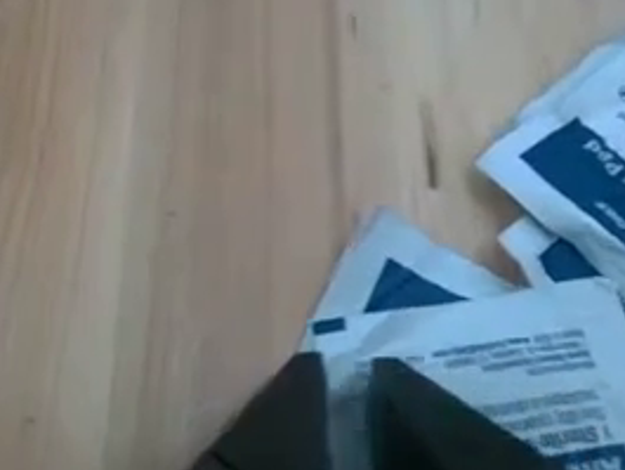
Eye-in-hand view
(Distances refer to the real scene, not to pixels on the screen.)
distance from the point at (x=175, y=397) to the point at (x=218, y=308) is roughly 11 millimetres
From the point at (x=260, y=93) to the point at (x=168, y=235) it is 23 millimetres.
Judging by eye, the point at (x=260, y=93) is 98 millimetres from the camera.
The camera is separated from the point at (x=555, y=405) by 90 millimetres.
